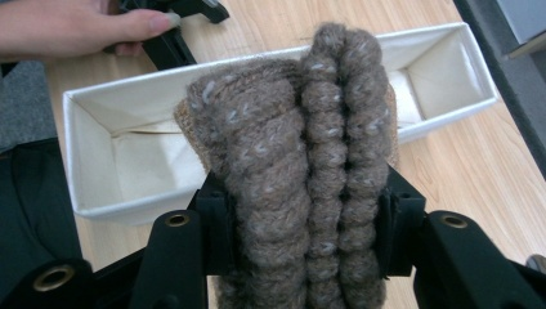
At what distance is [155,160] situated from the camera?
302 millimetres

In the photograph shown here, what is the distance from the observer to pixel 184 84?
25.4cm

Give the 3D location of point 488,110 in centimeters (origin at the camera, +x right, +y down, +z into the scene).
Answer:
(32.8, -6.7, 42.2)

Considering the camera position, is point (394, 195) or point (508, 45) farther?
point (508, 45)

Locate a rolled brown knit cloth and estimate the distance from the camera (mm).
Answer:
[299,148], 78 mm

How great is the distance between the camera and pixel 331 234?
0.08 m

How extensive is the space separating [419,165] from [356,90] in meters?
0.35

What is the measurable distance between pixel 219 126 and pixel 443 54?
0.36 metres

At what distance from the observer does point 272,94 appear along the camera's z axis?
76mm

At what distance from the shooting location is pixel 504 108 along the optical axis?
42.9cm

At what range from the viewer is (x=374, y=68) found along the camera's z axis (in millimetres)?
75

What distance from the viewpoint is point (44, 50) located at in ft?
0.80

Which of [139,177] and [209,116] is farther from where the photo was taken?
[139,177]

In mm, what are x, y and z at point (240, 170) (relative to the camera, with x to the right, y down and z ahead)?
(-8, 4, 72)

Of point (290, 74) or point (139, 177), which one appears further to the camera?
point (139, 177)

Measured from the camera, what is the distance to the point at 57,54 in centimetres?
25.0

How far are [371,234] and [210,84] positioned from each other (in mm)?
61

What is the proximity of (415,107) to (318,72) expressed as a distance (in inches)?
14.07
